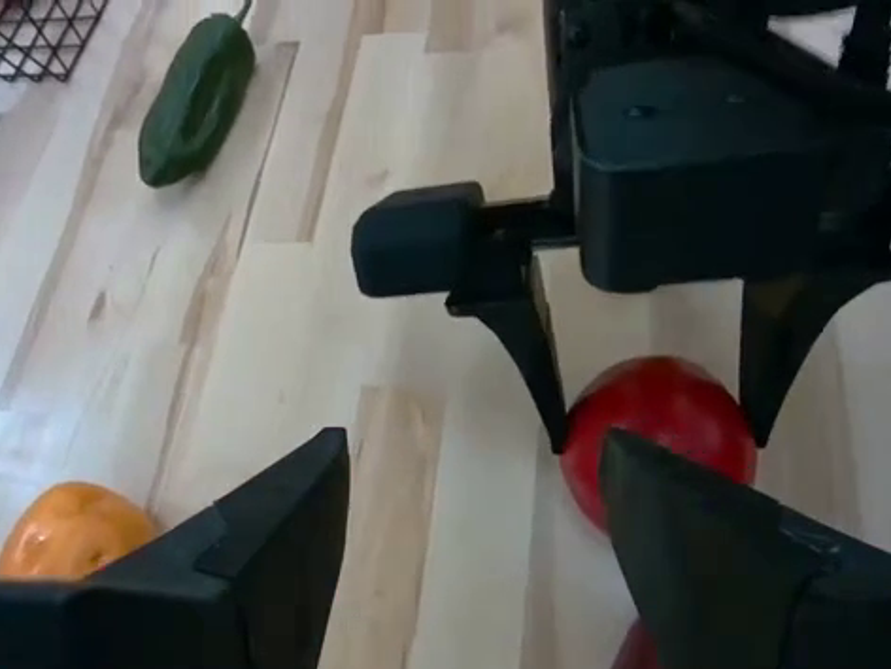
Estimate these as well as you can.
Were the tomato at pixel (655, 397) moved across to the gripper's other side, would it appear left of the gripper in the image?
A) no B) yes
B)
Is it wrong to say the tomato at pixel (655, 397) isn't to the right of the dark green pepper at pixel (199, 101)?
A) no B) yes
B)
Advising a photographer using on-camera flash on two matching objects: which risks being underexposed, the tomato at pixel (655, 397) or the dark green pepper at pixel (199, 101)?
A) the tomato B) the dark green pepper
B)
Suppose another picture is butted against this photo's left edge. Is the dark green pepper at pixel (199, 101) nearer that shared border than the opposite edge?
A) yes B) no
A)
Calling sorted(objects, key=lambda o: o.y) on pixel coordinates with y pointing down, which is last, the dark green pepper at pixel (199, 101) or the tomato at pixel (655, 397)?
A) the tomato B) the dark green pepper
A)
